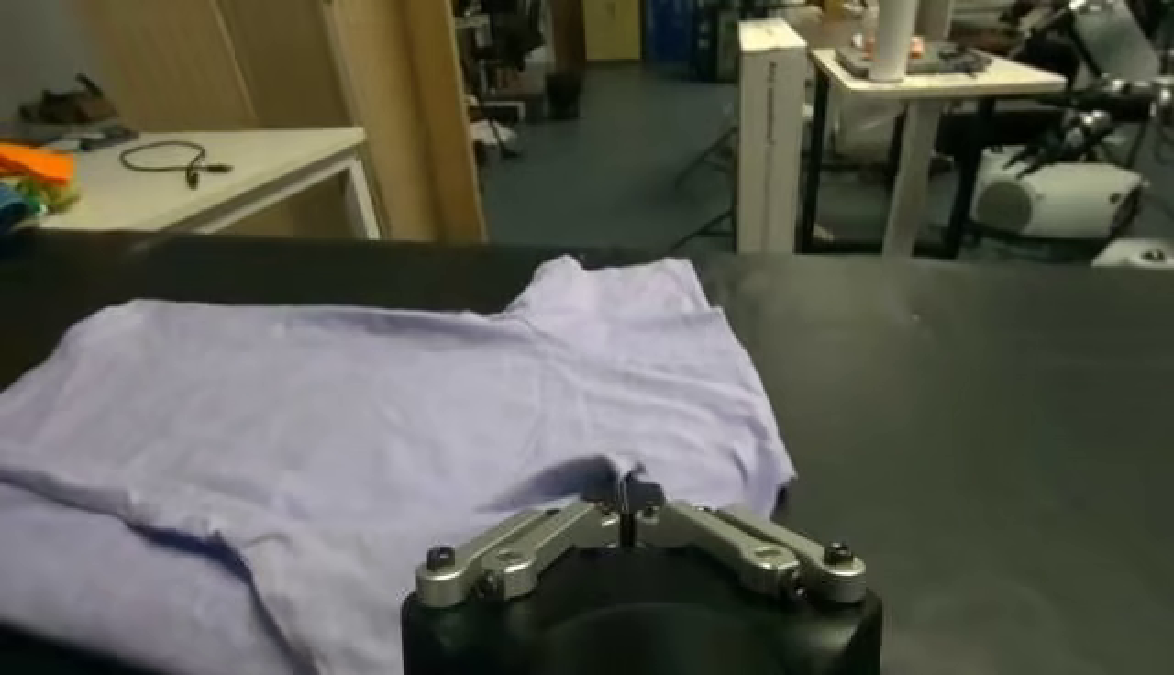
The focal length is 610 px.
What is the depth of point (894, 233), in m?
1.354
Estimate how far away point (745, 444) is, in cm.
31.9
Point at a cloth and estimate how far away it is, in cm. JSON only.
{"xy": [303, 441], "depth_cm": 36.0}
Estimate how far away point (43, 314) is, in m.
0.570
